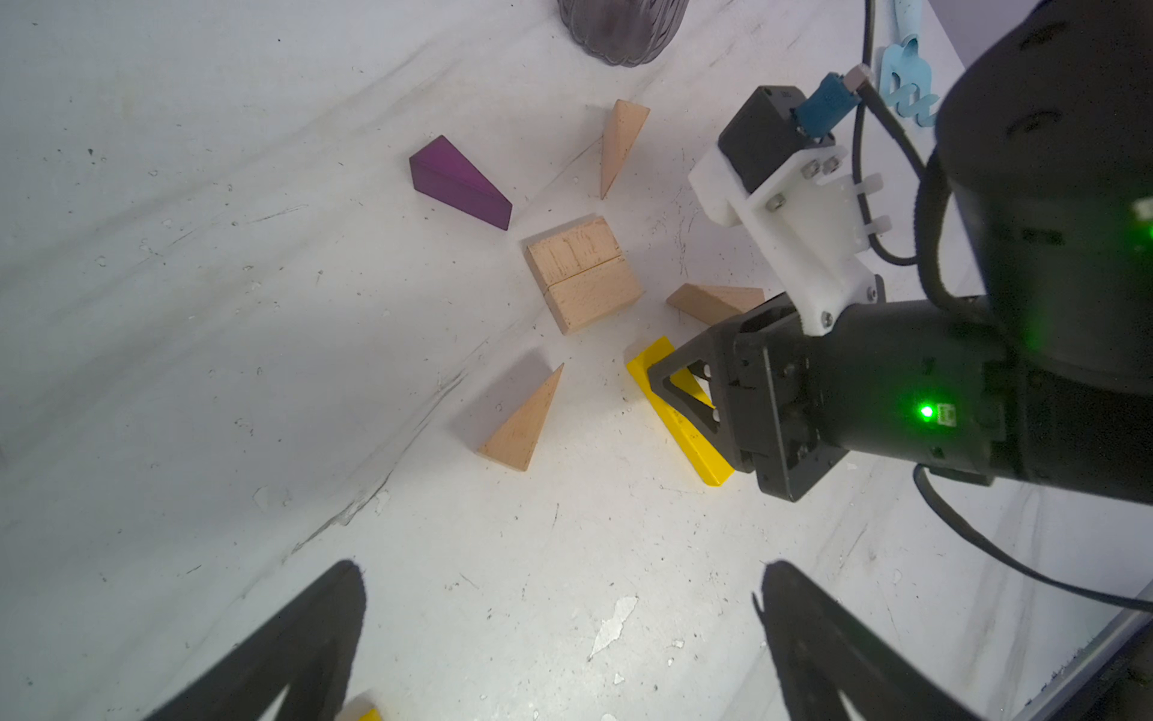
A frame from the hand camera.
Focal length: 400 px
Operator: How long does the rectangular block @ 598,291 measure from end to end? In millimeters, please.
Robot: 59 mm
